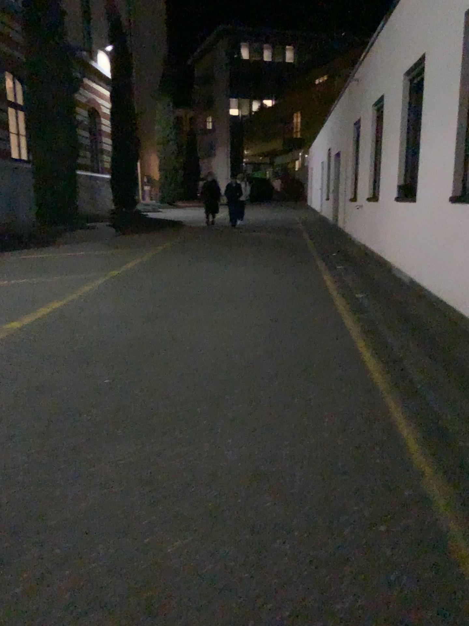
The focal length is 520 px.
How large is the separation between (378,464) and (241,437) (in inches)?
29.2

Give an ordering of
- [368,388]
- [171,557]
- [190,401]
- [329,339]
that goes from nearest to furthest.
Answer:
[171,557] < [190,401] < [368,388] < [329,339]

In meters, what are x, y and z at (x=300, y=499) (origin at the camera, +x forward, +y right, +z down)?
(2.34, 0.30, 0.87)

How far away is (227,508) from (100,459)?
74 cm

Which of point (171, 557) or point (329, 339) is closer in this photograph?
point (171, 557)

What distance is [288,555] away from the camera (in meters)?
1.98

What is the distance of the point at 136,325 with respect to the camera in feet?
16.2

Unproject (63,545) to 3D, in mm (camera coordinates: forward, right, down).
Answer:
(1989, -655, 921)

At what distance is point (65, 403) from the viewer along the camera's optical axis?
3246 mm

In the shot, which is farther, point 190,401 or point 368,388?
point 368,388

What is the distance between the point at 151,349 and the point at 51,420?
1361mm

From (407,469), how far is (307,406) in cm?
85

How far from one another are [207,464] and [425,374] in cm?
204

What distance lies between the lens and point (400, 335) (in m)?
4.78

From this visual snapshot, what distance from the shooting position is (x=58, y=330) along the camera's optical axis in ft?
15.4

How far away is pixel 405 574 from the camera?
6.24ft

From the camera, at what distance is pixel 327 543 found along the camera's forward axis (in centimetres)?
206

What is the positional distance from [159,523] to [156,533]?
61mm

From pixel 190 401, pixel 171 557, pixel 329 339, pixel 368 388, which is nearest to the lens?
pixel 171 557

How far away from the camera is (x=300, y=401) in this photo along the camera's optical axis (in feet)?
11.2

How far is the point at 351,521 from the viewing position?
2195mm

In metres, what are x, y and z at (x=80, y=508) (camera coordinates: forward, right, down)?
(2.21, -0.66, 0.87)

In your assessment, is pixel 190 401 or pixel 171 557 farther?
pixel 190 401
